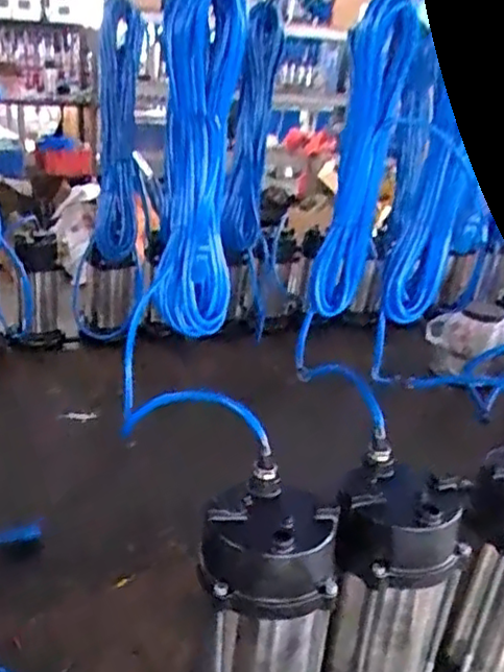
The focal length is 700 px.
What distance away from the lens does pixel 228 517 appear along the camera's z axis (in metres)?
0.59

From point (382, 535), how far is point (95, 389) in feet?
2.47

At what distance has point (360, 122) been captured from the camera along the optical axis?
85.9 cm

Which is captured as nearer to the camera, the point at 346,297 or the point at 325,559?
the point at 325,559

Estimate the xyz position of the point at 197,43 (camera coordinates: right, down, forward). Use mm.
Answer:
(-58, -293, 753)

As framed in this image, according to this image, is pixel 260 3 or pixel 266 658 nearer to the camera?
pixel 266 658

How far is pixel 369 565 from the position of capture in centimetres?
62.5

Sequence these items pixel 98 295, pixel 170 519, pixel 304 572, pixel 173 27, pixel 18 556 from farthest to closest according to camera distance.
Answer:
pixel 98 295 > pixel 170 519 > pixel 18 556 > pixel 173 27 > pixel 304 572

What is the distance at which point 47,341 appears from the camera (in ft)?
4.72

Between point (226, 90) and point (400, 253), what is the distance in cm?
31.4

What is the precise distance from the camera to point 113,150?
3.496ft

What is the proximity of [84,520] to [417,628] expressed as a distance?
0.50m

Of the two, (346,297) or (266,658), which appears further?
(346,297)

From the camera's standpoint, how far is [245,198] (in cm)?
114.8

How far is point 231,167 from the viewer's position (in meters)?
1.08

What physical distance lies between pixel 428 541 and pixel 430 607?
0.07 metres

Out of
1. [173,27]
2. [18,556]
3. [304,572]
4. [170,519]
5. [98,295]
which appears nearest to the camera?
[304,572]

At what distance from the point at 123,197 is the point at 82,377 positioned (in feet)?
1.17

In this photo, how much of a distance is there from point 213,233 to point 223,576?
0.38 m

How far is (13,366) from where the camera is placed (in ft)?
4.49

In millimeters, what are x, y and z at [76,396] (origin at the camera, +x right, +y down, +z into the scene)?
(-324, 110, 1266)

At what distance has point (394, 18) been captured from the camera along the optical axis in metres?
0.80

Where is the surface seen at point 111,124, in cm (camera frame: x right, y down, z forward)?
(-21.0, -30.8, 106.5)
